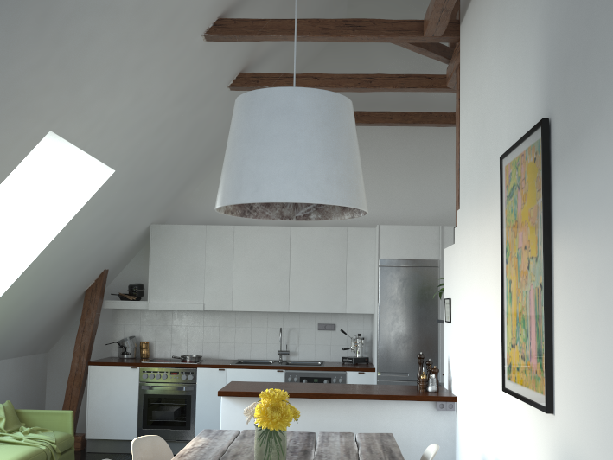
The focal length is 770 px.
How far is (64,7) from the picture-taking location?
3940 mm

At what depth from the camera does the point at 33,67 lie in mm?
4103

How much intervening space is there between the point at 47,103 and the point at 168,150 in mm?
2437

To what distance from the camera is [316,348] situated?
845cm

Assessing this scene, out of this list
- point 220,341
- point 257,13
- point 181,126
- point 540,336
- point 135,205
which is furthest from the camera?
point 220,341

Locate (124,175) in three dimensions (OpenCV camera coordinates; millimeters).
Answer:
(-1535, -454, 6457)

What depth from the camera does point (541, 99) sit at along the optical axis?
3.27m

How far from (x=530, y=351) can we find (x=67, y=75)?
299cm

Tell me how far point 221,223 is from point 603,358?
6.48 m

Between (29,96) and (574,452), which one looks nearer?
(574,452)

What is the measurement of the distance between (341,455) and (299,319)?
183 inches

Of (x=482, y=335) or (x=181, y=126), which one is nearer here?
(x=482, y=335)

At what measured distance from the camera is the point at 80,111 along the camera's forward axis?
4.93 metres

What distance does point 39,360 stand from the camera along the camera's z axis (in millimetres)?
8317

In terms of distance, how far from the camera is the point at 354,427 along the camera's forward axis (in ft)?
17.7

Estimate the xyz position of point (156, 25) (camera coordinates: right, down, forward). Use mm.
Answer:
(-961, -1314, 4942)

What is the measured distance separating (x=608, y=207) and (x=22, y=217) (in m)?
4.97

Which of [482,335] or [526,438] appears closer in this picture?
[526,438]

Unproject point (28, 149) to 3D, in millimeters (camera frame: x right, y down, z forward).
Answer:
(-1712, -497, 4722)

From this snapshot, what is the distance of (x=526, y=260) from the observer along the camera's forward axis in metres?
3.37

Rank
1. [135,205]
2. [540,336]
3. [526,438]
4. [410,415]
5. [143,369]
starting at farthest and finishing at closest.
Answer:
[143,369], [135,205], [410,415], [526,438], [540,336]

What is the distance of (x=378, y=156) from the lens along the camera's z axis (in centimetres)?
864

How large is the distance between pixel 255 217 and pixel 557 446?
5.66 feet
